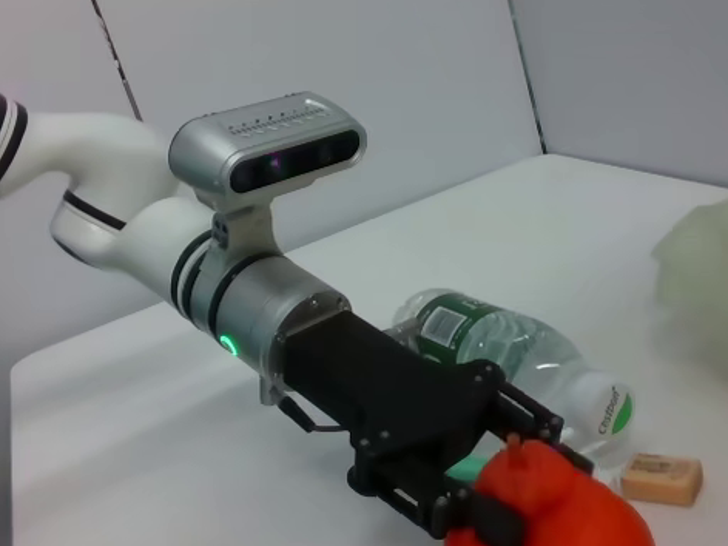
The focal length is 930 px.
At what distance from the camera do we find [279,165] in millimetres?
446

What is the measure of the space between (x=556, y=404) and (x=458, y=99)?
57.7cm

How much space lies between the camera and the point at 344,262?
88.6 centimetres

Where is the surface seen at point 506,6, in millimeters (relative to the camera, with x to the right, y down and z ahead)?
(150, -280, 978)

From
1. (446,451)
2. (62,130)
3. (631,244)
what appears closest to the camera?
(446,451)

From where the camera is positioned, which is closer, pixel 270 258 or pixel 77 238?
pixel 270 258

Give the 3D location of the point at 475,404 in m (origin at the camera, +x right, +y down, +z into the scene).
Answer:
(0.048, 0.056, 0.399)

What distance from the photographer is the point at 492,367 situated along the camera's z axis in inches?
16.47

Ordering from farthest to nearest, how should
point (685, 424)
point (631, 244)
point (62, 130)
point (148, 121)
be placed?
point (148, 121), point (631, 244), point (62, 130), point (685, 424)

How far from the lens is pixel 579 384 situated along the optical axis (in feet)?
1.530

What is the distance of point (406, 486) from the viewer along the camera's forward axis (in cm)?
37.5

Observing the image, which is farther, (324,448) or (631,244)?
(631,244)

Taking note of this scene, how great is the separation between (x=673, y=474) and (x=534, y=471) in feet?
0.360

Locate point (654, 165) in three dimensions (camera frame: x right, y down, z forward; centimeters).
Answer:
(27.1, -10.0, 86.5)

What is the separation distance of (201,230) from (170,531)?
0.563 feet

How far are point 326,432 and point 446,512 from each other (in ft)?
0.773

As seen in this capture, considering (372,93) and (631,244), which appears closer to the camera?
(631,244)

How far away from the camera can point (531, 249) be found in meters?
0.782

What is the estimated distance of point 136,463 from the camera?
24.65 inches

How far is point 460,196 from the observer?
975mm

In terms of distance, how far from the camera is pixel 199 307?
493mm

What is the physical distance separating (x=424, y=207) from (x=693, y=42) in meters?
0.325

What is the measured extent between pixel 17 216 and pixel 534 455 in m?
0.668
